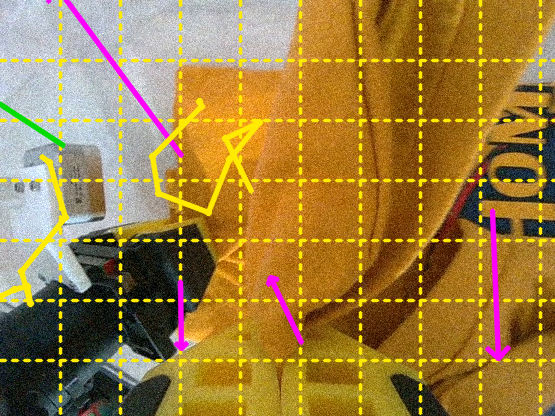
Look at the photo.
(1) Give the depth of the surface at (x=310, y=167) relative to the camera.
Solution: I'd estimate 0.071 m.
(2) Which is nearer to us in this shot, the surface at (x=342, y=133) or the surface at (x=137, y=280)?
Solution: The surface at (x=342, y=133) is nearer.
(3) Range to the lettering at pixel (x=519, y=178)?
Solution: Maybe 0.177 m.
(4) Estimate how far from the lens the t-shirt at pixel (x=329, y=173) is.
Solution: 0.070 m or so.
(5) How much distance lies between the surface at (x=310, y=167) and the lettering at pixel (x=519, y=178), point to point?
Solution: ~0.161 m
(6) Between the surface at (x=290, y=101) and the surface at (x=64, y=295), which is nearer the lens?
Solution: The nearer one is the surface at (x=290, y=101).
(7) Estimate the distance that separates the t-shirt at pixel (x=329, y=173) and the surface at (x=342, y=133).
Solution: Somewhere around 0.008 m.
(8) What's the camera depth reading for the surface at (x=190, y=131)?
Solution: 0.238 m or so.
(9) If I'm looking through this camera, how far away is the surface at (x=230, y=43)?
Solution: Estimated at 0.233 m.
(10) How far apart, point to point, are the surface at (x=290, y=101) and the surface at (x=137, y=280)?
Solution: Just about 0.164 m.
